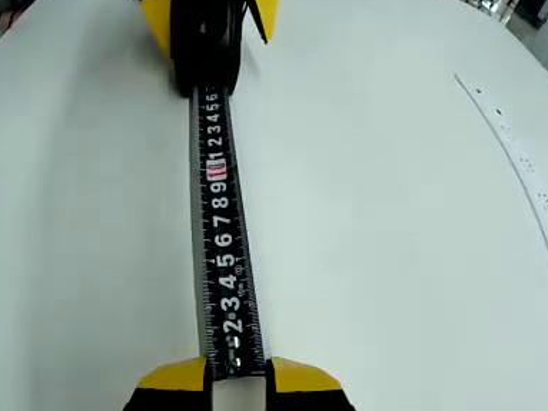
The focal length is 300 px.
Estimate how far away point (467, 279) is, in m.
0.152
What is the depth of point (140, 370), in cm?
12.3
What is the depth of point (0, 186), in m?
0.160
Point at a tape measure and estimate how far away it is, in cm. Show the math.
Position in the image: (226, 272)
Edges: (195, 235), (244, 228)
Apparent span = sqrt((244 - 195)^2 + (235 - 228)^2) = 49 px
Physical span ≈ 2.4 cm
Depth = focal length * physical span / apparent span = 300 * 2.4 / 49 = 14.7 cm
